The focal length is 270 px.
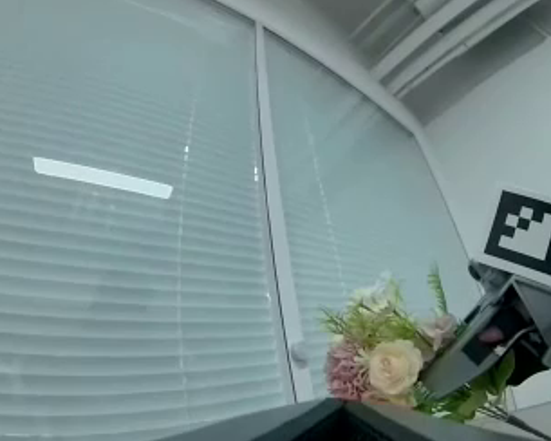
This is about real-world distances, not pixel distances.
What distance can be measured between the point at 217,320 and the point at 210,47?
28.85 inches

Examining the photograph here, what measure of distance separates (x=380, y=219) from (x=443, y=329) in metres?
0.601

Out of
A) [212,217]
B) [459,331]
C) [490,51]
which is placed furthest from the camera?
[490,51]

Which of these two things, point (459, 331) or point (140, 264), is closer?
point (459, 331)

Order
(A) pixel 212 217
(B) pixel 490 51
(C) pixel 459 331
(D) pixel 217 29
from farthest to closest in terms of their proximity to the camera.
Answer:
(B) pixel 490 51, (D) pixel 217 29, (A) pixel 212 217, (C) pixel 459 331

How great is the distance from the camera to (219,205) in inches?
19.52

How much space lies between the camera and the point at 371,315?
0.200 metres

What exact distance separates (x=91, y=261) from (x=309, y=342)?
13.73 inches

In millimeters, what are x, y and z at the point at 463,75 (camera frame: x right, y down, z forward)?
(1206, -1065, 1523)

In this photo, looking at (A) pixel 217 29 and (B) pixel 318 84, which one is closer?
(A) pixel 217 29

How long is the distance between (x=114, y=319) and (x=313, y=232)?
400 millimetres

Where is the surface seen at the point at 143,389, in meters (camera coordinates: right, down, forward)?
(-0.168, 0.192, 0.285)

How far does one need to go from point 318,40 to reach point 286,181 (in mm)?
1059

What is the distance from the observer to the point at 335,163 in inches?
30.65

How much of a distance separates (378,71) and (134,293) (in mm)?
1819

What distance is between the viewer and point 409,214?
2.897 ft

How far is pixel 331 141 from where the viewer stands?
82.9 centimetres

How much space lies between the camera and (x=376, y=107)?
1286 mm

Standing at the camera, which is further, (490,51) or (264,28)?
(490,51)

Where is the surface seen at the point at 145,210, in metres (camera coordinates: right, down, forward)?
(-0.197, -0.019, 0.417)

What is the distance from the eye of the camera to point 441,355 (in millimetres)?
173

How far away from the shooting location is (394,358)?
168 millimetres

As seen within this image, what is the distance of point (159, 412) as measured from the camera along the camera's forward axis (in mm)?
277
